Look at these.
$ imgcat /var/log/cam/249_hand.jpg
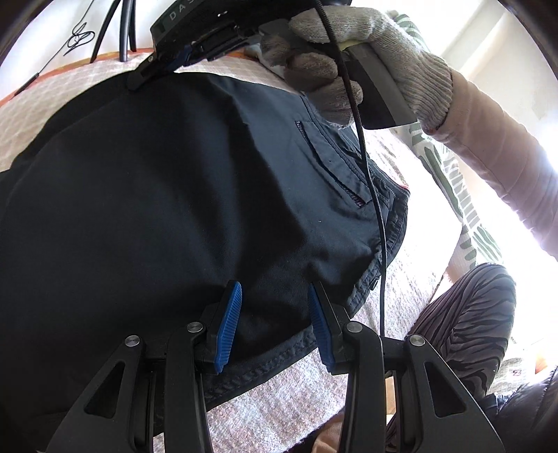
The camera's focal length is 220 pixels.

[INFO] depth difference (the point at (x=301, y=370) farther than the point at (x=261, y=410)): 2.2 centimeters
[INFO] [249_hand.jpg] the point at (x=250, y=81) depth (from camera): 29.2 centimeters
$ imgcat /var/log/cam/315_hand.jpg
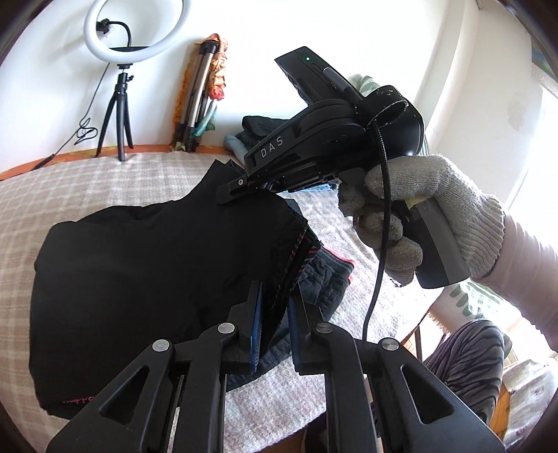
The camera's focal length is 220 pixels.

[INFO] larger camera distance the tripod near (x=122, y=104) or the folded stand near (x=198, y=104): the folded stand
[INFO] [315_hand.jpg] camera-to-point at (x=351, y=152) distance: 12.8 centimeters
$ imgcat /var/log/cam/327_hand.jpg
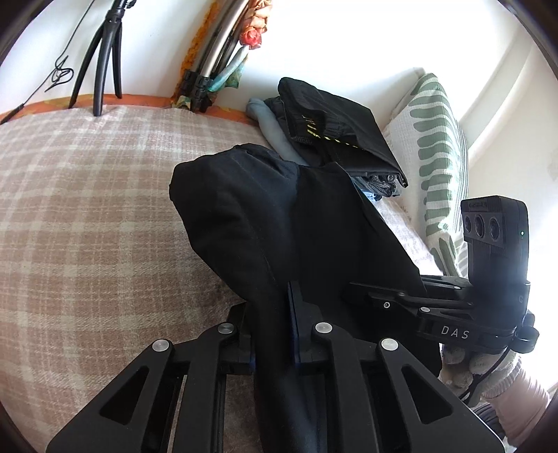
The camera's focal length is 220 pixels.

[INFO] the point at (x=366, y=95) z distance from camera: 47.8 centimeters
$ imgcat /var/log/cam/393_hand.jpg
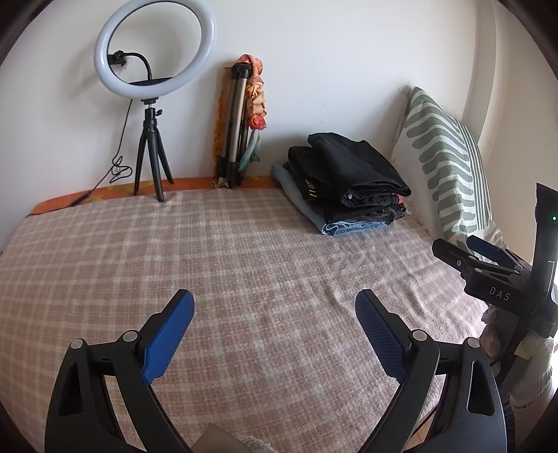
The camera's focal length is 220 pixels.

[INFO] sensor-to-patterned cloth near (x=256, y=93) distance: 38.8 centimeters
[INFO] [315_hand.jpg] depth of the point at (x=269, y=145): 12.6 centimeters
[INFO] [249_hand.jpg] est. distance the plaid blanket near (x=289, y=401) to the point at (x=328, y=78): 19.5 centimeters
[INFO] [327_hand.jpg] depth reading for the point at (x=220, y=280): 15.9 centimeters
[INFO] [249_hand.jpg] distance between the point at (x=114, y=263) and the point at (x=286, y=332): 10.7 centimeters
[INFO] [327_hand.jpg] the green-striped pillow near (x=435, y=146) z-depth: 45.0 centimeters
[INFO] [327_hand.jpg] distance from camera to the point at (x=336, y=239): 16.5 centimeters
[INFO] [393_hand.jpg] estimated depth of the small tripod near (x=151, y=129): 35.3 centimeters
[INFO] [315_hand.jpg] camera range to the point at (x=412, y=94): 81.1 centimeters
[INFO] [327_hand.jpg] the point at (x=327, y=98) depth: 34.8 centimeters
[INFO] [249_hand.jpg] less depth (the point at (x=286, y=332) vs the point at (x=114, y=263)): the point at (x=114, y=263)
